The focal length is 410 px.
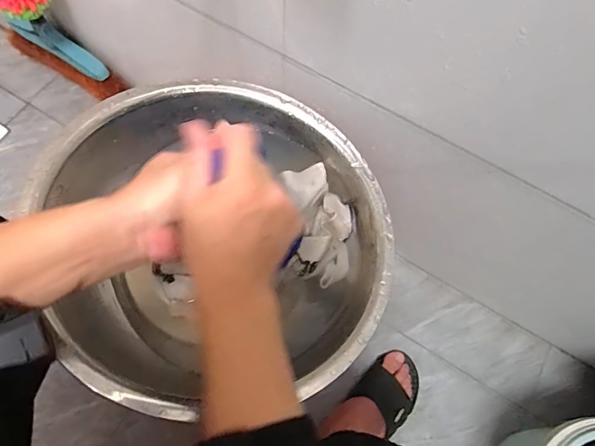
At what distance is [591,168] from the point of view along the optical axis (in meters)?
0.41

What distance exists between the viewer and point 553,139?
41.0cm

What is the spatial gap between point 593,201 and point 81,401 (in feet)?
2.65

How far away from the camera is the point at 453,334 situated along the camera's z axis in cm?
76.9

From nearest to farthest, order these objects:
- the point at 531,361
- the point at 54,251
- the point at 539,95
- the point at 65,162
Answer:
the point at 54,251
the point at 539,95
the point at 65,162
the point at 531,361

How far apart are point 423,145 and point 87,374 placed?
16.88 inches

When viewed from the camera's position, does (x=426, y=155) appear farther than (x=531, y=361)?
No

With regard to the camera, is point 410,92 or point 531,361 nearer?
point 410,92

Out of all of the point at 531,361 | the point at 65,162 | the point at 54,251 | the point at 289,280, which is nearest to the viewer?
the point at 54,251

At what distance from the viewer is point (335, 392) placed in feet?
2.42

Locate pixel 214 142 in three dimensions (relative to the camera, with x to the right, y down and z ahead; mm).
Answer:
(-60, -58, 294)

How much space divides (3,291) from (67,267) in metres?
0.04

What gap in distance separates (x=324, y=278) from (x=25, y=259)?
306mm

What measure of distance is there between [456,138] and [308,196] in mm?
184

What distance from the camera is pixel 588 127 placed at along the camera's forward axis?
390 mm

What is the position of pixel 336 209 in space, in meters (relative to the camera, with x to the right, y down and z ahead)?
(0.049, -0.017, 0.508)

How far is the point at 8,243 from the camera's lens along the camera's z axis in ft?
0.88

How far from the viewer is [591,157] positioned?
1.336 ft

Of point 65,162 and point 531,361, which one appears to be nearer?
point 65,162

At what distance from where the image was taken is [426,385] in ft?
2.41

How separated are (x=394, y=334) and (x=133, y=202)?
1.983 ft

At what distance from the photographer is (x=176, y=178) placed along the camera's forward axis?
296 millimetres

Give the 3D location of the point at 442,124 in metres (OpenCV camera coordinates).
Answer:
(0.159, -0.107, 0.445)
